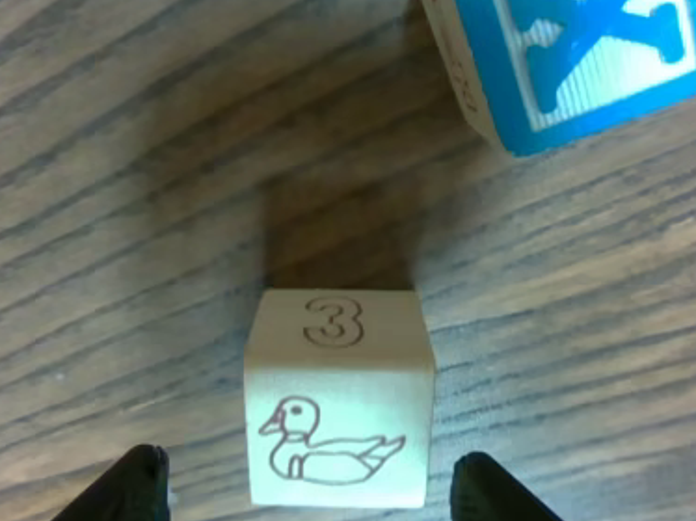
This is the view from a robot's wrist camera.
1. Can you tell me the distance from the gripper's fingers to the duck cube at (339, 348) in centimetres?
2.1
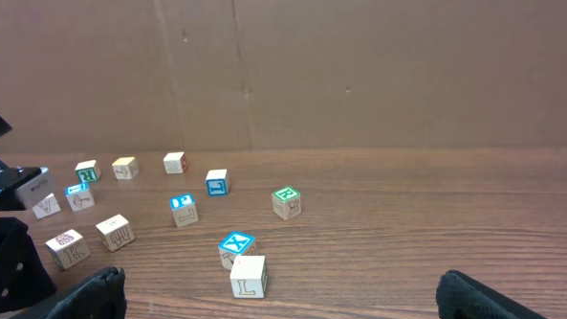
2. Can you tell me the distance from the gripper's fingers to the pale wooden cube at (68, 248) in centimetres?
37.2
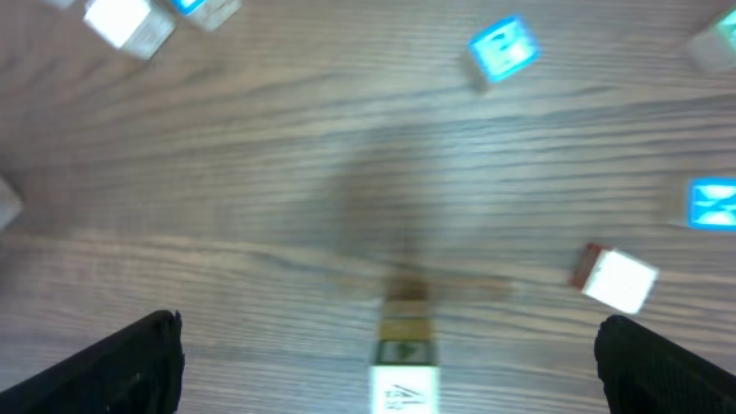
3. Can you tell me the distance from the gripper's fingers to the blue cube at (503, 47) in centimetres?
19.1
